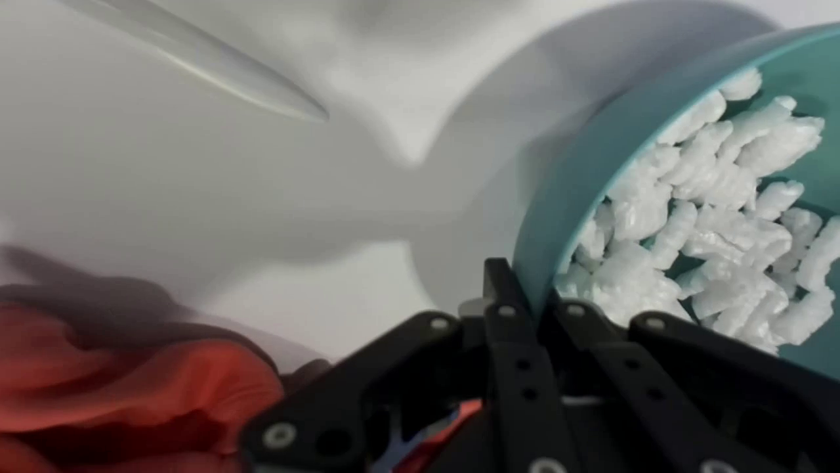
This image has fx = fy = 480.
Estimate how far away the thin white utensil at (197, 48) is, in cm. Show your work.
True span: about 1.5 cm
Endpoints: (186, 69), (207, 32)
Apparent span = sqrt((207 - 186)^2 + (69 - 32)^2) = 43 px
Depth = focal length * true span / apparent span = 480 * 1.5 / 43 = 16.7 cm
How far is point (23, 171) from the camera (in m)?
0.19
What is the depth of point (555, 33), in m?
0.17
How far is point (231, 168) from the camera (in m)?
0.19
